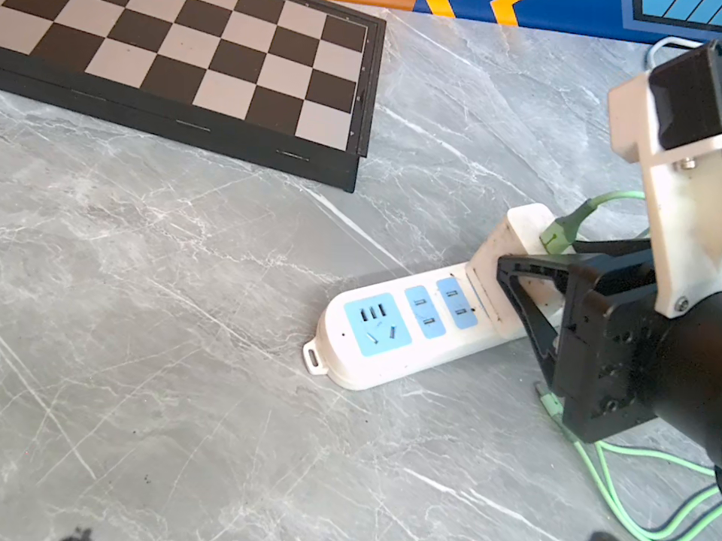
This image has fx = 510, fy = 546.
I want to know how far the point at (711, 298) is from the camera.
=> about 0.207 m
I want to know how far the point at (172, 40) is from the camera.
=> about 0.358 m
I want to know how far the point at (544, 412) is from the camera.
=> about 0.332 m
